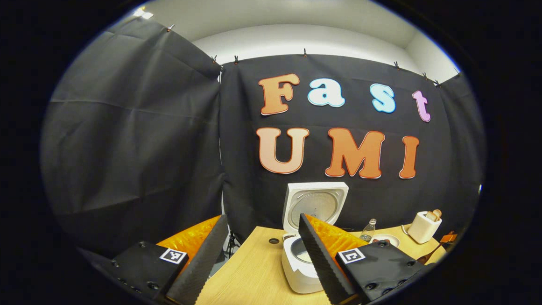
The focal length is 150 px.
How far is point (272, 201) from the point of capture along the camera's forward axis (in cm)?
94.7

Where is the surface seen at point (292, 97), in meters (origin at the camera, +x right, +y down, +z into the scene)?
(0.139, -0.402, 0.897)

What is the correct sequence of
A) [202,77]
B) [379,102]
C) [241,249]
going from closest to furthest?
[241,249], [379,102], [202,77]

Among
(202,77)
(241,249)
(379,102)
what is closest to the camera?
(241,249)

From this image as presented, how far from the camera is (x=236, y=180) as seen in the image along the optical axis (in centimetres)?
101.8

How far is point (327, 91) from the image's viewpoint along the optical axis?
83.6 centimetres

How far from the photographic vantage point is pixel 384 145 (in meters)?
0.725

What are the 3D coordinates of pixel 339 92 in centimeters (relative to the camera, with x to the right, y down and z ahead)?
(43.9, -43.2, 81.4)

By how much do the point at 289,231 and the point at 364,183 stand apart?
569 millimetres

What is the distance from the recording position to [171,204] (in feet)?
1.883

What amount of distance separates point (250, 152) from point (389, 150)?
92.1 cm

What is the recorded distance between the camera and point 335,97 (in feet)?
2.693

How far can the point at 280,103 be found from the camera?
0.916 m

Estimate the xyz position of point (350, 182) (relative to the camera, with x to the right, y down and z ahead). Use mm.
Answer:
(477, 200, 782)

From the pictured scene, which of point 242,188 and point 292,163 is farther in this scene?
point 242,188

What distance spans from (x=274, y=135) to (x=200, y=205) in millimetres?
676

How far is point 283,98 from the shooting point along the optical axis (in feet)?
3.007

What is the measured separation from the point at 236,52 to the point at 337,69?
2.872 feet

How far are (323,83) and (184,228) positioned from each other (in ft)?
4.274

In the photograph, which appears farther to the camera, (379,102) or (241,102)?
(241,102)

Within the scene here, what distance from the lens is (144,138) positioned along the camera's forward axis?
0.455 metres

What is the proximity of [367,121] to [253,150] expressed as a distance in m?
0.770

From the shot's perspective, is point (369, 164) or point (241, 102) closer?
point (369, 164)
